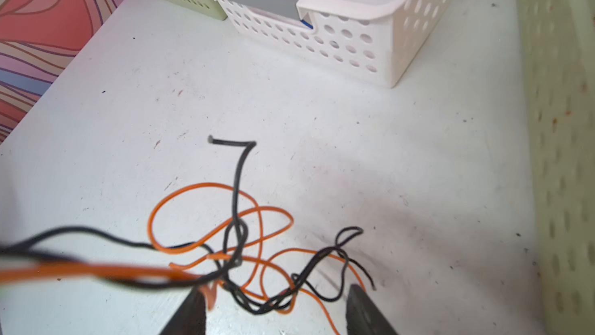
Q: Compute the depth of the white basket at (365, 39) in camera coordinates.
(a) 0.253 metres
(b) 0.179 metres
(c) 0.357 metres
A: (b)
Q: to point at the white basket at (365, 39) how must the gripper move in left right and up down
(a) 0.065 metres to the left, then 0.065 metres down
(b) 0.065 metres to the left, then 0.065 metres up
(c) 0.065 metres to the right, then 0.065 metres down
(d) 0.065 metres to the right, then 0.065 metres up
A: (d)
